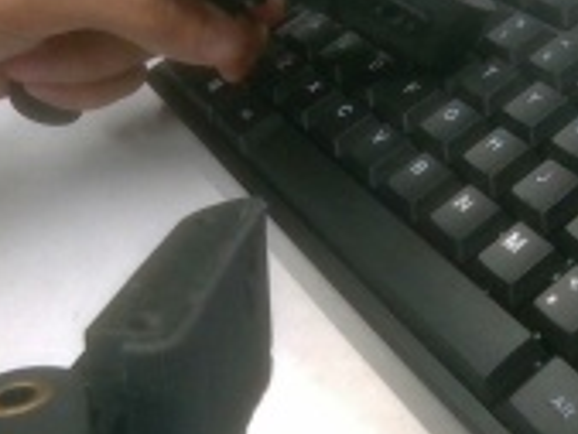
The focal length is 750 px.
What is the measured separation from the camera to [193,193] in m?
0.254

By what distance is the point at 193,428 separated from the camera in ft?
0.232

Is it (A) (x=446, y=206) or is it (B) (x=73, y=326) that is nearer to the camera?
(A) (x=446, y=206)

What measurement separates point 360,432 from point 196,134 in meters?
0.119

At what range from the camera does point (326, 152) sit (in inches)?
8.85

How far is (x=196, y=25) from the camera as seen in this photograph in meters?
0.217

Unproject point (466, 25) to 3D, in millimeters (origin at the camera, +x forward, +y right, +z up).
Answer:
(211, 52, 56)

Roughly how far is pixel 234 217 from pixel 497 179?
4.29 inches

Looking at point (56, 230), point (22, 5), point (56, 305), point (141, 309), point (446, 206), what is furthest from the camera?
point (56, 230)

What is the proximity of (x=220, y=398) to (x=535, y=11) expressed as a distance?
189mm

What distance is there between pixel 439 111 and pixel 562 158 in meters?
0.040

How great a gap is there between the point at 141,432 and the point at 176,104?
20.8 centimetres

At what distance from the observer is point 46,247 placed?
262 mm

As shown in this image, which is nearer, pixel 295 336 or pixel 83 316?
pixel 295 336

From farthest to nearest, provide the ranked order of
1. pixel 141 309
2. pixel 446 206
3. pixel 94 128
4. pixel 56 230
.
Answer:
pixel 94 128, pixel 56 230, pixel 446 206, pixel 141 309

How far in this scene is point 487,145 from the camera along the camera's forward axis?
0.192 meters

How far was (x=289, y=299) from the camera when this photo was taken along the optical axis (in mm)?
211

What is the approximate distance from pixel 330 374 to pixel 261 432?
2.2 centimetres

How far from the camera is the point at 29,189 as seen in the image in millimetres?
288

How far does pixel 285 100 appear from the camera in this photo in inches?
9.46

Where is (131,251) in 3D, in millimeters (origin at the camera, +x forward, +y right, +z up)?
(247, -48, -11)

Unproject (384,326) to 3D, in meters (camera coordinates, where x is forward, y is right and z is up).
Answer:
(0.176, 0.023, -0.026)
